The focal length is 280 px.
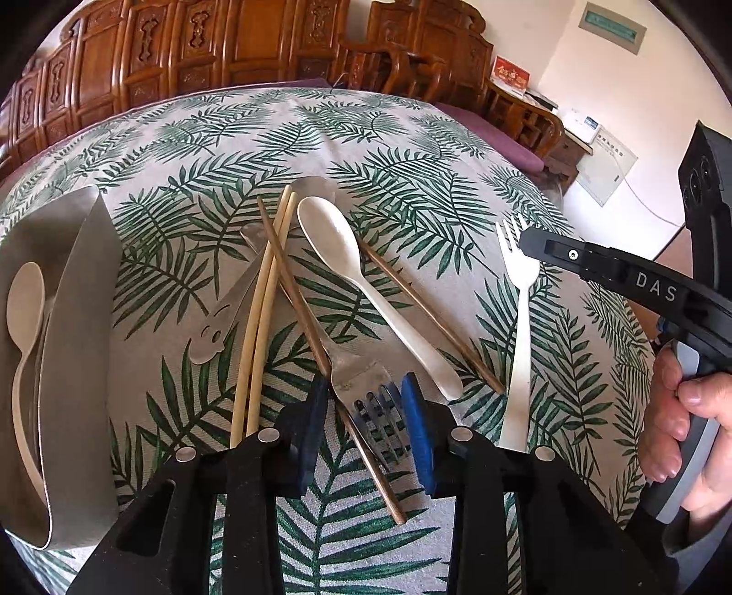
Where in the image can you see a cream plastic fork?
(519,321)

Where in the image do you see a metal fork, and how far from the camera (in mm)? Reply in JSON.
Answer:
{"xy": [361, 380], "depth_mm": 121}

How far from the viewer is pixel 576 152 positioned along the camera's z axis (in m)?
1.044

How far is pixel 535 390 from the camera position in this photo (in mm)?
160

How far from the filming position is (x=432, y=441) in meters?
0.075

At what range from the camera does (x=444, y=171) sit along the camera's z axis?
303 mm

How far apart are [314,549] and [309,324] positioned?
0.369ft

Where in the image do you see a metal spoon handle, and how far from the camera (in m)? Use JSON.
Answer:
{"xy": [219, 321], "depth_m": 0.139}

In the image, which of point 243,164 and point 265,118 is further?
point 265,118

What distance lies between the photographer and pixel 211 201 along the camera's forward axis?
186 millimetres

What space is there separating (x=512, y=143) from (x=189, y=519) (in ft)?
4.294

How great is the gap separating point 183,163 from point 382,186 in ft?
0.675

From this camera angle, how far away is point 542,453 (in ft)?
0.204

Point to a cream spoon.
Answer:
[24,311]

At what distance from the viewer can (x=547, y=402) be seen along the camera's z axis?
0.157m

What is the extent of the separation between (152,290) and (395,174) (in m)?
0.242

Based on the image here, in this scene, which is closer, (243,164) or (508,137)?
(243,164)

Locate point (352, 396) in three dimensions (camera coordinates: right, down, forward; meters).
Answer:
(-0.005, 0.037, 0.118)

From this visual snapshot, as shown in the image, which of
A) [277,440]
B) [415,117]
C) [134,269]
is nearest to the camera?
[277,440]

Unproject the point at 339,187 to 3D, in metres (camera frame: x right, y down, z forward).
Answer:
(-0.023, -0.108, 0.228)

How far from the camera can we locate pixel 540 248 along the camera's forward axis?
5.54 inches

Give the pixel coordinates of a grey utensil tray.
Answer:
(72,366)
